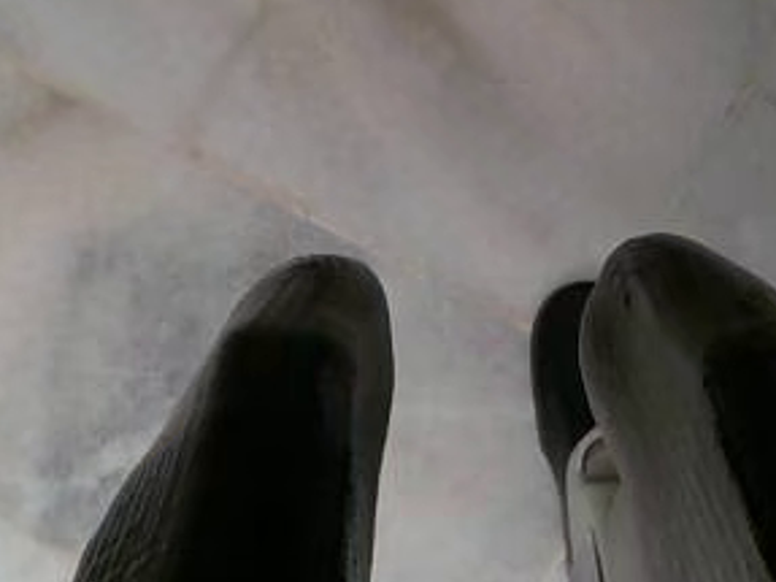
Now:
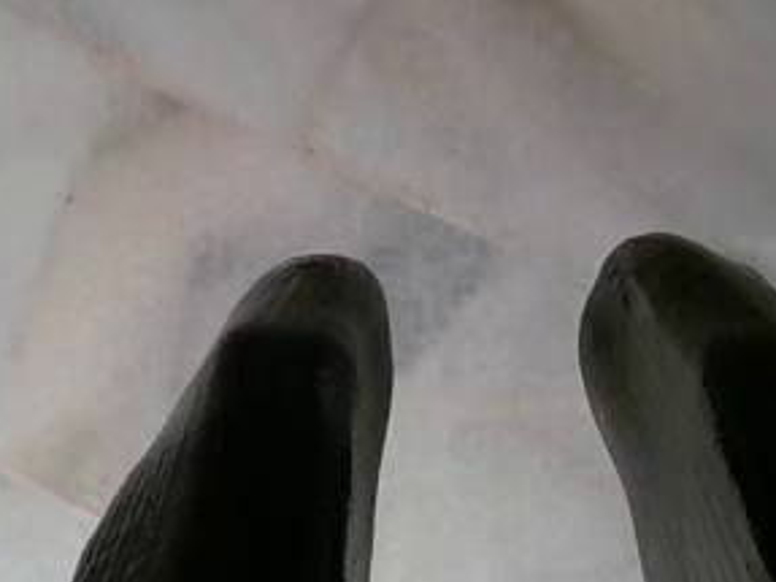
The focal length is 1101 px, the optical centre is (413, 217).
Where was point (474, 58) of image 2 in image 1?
[360, 71]
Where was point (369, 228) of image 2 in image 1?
[250, 232]
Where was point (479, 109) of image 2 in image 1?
[362, 122]
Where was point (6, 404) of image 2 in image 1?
out of view
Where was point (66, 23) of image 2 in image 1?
out of view
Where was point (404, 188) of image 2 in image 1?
[286, 195]
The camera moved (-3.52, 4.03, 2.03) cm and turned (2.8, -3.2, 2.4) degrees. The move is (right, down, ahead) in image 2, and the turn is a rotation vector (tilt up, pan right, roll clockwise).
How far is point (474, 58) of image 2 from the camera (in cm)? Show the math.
In image 1: (360, 71)
Lens distortion: small
Without the rotation = (360, 71) rotated by (-2.8, 3.2, -2.4) degrees = (417, 127)
Disparity in y = 127 - 58 = 69 px
Pixels from centre = 127 - 217 = -90 px
Depth = (focal length · move down - pixels from centre · move ahead) / disparity = (1101 · 4.03 - (-90) · 2.03) / 69 = (4437.03 - (-182.7)) / 69 = 4619.73 / 69 = 67.0 cm
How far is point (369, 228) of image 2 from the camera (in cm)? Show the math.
In image 1: (250, 232)
Lens distortion: small
Without the rotation = (250, 232) rotated by (-2.8, 3.2, -2.4) degrees = (314, 291)
Disparity in y = 291 - 228 = 63 px
Pixels from centre = 291 - 217 = 74 px
Depth = (focal length · move down - pixels from centre · move ahead) / disparity = (1101 · 4.03 - 74 · 2.03) / 63 = (4437.03 - 150.22) / 63 = 4286.81 / 63 = 68.0 cm
